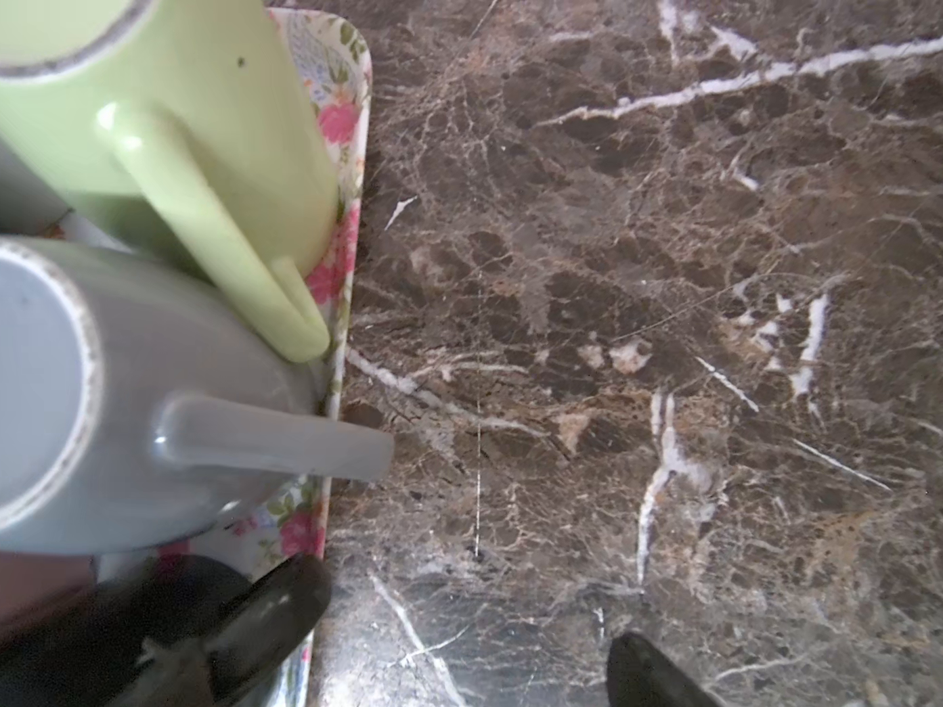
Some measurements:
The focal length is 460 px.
- Would cropping away the left half of this picture keep the green mug seen at (148, 103) in view?
= no
- The green mug seen at (148, 103) would end up on which side, right or left, if the picture were turned through 360°?
= left
